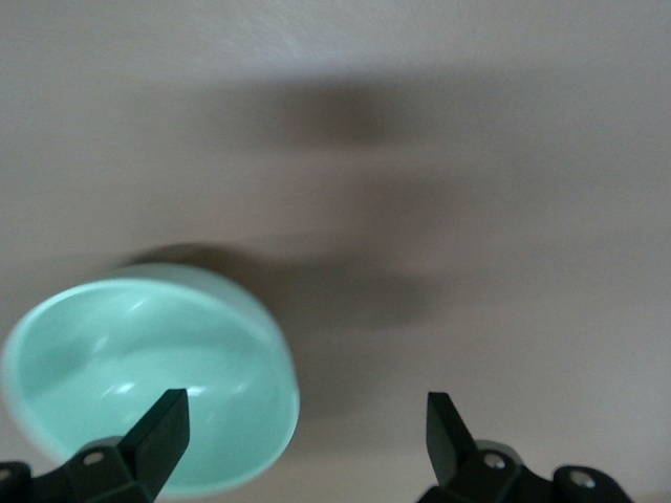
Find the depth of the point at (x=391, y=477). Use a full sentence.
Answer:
As far as I can tell, the point at (x=391, y=477) is 0.304 m from the camera.
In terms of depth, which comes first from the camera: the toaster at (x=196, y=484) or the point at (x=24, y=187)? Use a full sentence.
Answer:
I don't see a toaster.
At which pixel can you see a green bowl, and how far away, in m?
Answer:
(x=146, y=372), 0.235 m
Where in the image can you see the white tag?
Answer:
There isn't a white tag in this view.
